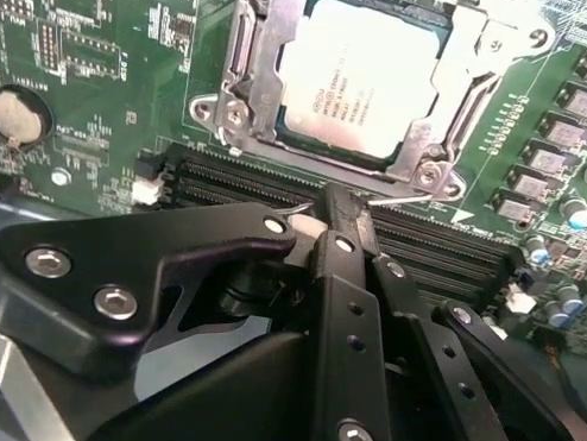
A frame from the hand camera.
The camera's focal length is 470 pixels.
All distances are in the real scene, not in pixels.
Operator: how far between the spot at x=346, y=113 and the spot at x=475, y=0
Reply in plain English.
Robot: Around 49 mm, point to point.
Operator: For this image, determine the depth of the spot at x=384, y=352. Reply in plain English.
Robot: Depth: 103 mm.
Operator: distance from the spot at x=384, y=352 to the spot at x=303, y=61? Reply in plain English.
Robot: 92 mm or so.
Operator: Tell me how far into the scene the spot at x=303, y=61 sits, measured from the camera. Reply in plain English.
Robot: 148 mm or so.
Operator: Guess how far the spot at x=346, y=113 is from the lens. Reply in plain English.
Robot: Roughly 155 mm.
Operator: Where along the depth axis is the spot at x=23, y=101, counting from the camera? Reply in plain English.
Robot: The depth is 171 mm.
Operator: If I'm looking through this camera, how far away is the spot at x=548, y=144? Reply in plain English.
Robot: Estimated at 156 mm.
